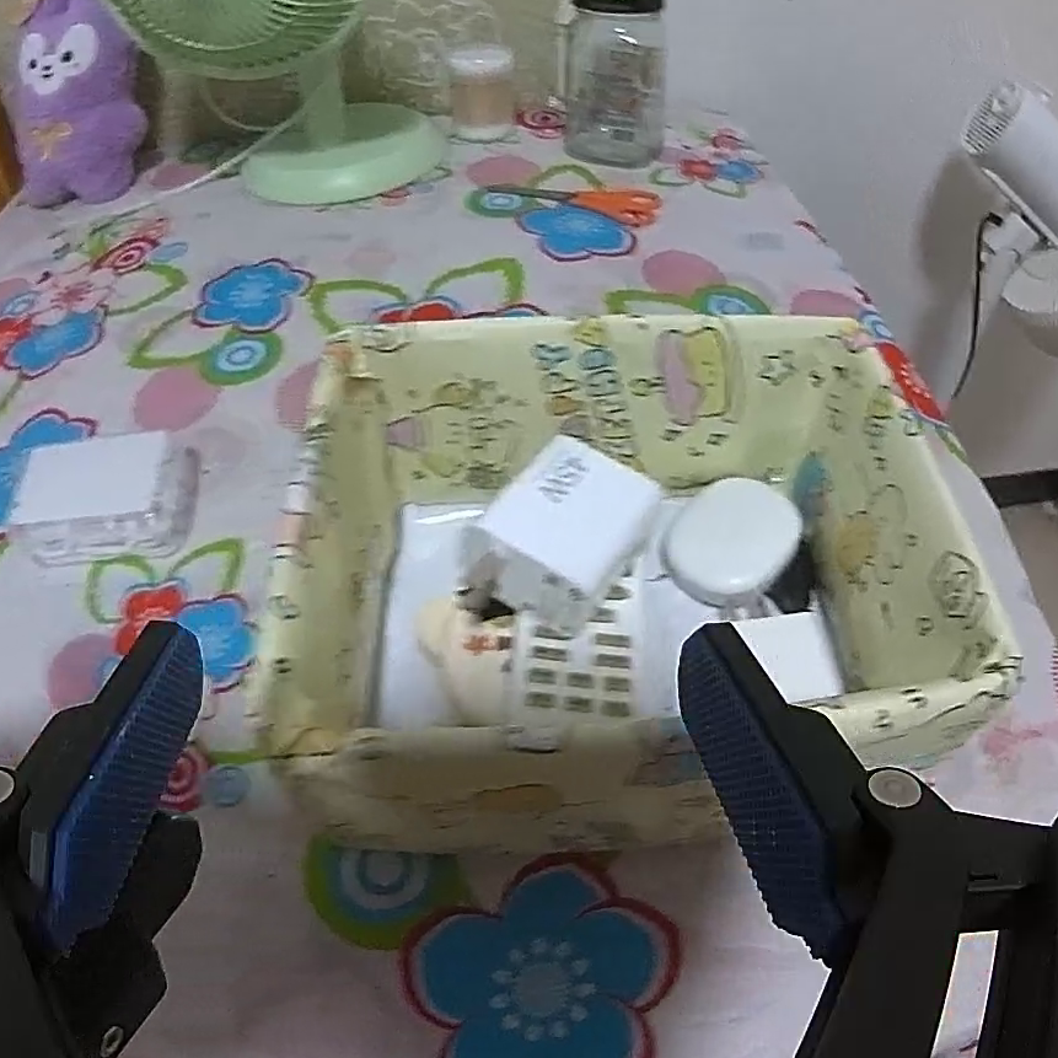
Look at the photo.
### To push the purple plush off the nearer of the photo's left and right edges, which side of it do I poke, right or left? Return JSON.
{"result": "right"}

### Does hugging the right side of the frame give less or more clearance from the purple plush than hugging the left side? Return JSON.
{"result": "more"}

